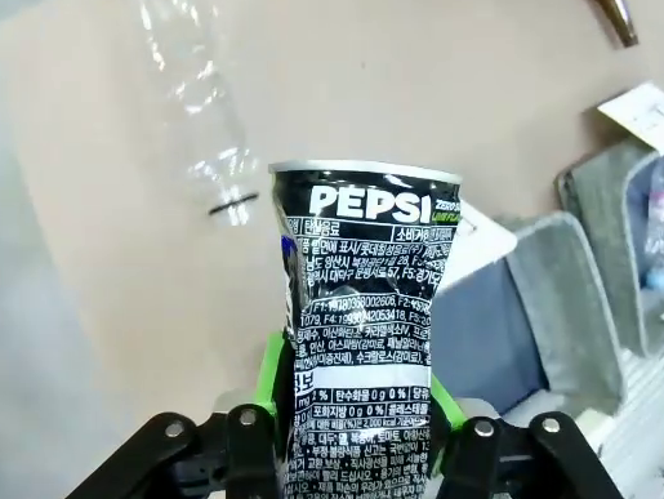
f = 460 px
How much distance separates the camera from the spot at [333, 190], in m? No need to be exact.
0.11 m
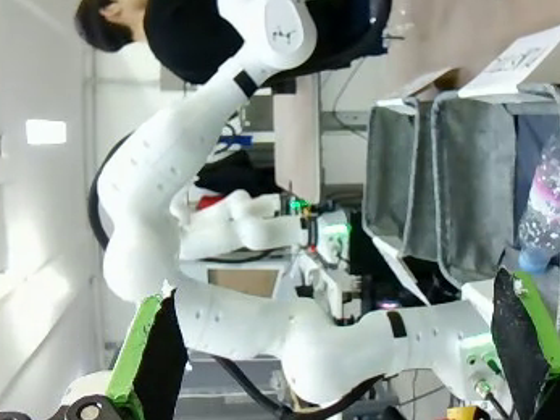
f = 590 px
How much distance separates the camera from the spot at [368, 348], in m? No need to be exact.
0.95 m
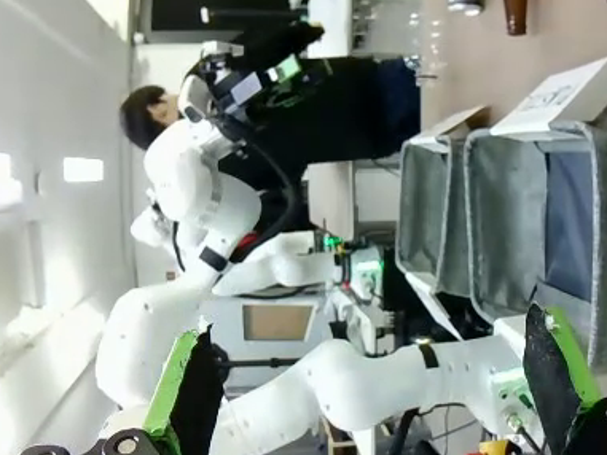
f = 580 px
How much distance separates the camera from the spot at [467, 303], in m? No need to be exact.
0.85 m
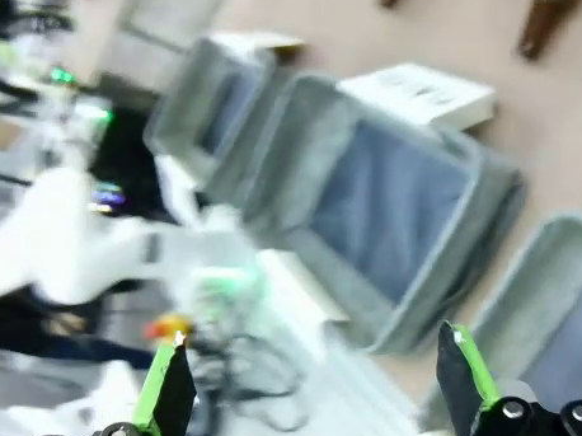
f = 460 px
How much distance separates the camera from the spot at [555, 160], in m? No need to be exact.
0.36 m
